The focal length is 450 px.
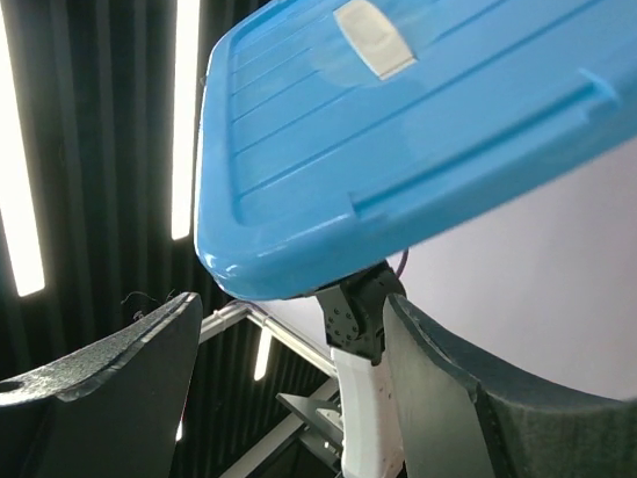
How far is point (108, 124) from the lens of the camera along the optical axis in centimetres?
191.3

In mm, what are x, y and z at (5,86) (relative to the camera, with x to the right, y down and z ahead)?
(-1062, -518, 1504)

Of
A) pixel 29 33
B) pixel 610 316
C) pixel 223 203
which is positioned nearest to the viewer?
pixel 223 203

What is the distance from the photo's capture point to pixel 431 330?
11.2 centimetres

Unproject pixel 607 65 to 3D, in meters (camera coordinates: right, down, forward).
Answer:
(0.100, -0.060, 0.158)

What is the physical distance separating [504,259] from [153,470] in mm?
647

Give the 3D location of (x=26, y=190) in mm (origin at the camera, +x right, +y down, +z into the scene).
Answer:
(-1148, -189, 1740)

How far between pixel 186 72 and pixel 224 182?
204.7 cm

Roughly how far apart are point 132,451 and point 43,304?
8.103 ft

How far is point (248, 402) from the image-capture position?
4.445m

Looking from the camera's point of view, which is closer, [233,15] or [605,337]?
[605,337]

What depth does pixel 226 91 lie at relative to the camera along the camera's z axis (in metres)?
0.322

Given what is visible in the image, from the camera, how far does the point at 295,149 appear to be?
0.233 metres

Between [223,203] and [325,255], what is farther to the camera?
[223,203]

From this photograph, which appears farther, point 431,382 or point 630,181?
point 630,181

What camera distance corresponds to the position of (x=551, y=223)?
2.011 ft

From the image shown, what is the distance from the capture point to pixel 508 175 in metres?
0.161

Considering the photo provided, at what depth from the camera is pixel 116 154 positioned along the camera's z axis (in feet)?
6.743

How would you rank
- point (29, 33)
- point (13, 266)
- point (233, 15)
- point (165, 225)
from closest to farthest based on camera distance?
point (29, 33), point (13, 266), point (233, 15), point (165, 225)

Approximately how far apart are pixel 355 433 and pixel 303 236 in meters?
0.381

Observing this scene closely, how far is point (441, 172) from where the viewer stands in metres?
0.170

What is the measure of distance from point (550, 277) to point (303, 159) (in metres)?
0.538

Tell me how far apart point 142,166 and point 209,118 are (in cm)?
202.8
